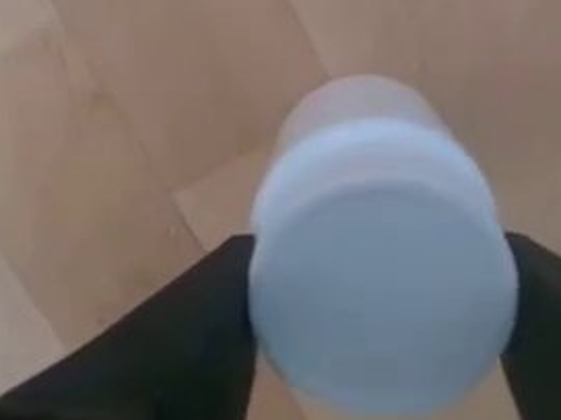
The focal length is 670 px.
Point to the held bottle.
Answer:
[382, 258]

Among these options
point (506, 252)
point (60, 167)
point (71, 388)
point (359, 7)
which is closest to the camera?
point (71, 388)

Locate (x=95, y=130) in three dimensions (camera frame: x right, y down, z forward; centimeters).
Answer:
(-4.5, -2.0, 16.4)

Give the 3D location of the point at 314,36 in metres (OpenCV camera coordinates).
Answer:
(0.008, -0.040, 0.151)

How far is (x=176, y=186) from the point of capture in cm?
16.6

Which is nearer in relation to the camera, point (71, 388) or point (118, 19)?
point (71, 388)

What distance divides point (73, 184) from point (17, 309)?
0.04m

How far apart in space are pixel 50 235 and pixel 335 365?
10.7 cm

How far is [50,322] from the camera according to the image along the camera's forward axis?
183 mm

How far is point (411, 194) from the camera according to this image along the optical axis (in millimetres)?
85

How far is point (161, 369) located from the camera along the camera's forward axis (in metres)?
0.07

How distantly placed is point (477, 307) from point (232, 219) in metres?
0.09

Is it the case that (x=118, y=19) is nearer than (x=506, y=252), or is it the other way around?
(x=506, y=252)

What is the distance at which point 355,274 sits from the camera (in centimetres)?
8.9

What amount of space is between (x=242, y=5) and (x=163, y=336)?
0.323ft

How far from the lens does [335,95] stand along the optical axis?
13.7cm

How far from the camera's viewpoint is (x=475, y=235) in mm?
86

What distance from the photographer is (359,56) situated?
0.496 ft
